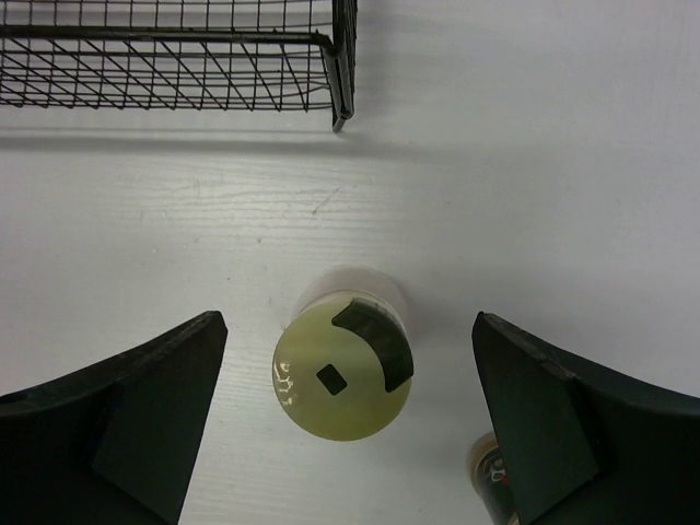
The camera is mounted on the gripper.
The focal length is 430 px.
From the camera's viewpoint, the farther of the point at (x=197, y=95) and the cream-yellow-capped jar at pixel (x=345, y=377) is the point at (x=197, y=95).
